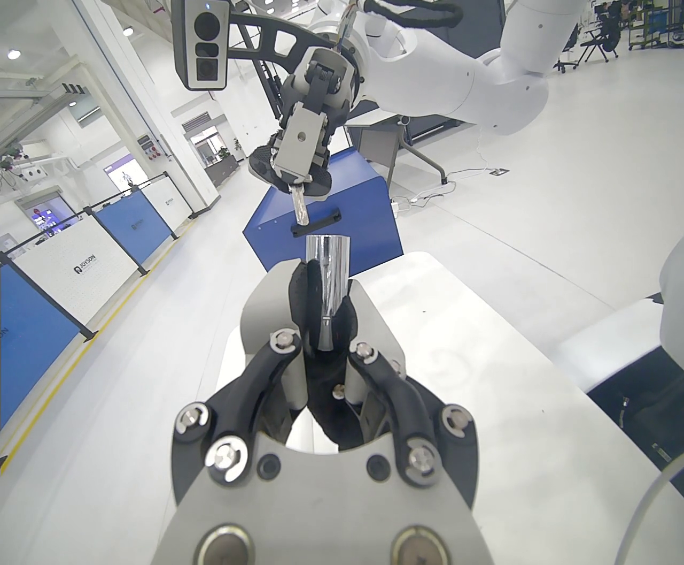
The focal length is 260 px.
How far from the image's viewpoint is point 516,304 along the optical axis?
3.877 ft

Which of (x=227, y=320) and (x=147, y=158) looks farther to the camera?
(x=147, y=158)

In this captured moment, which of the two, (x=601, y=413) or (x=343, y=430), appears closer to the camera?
(x=343, y=430)

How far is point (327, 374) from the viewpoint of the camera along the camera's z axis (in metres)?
0.107

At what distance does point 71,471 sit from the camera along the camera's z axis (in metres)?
1.343

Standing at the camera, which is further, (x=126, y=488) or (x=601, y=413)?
(x=126, y=488)

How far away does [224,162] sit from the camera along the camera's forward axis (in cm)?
702.4

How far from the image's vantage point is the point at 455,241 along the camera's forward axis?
1.728 metres

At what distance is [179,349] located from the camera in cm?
192.1

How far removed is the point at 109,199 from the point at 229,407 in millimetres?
5349

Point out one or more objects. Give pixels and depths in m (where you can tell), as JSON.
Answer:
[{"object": "key", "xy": [300, 207]}, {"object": "lock", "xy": [326, 268], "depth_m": 0.112}]

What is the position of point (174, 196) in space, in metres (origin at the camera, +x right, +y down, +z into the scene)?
(-3.397, -2.039, 5.577)

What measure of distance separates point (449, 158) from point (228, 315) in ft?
9.781

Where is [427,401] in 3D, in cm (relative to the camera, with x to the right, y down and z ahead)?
(3.1, 3.5, 7.9)

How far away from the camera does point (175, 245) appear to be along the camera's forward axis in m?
4.776

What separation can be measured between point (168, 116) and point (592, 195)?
6.526 meters

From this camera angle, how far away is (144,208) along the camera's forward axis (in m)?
4.524

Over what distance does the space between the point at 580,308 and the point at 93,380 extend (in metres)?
3.304
